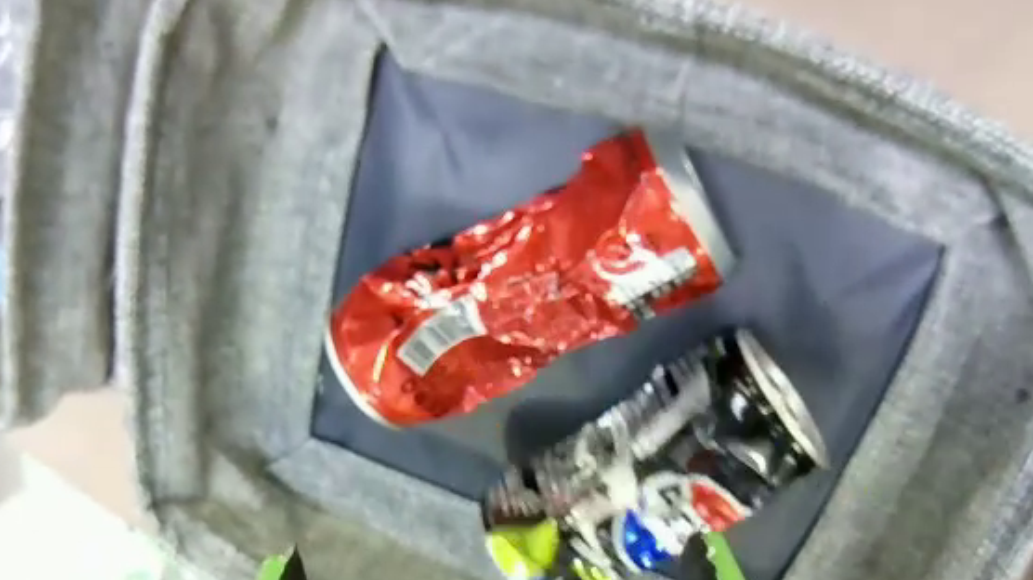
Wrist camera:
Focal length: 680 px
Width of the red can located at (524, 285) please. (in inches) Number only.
1.8
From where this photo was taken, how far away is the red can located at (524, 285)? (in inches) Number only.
7.6
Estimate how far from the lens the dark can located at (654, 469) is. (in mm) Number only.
200
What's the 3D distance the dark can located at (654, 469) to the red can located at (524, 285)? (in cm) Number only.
6.8
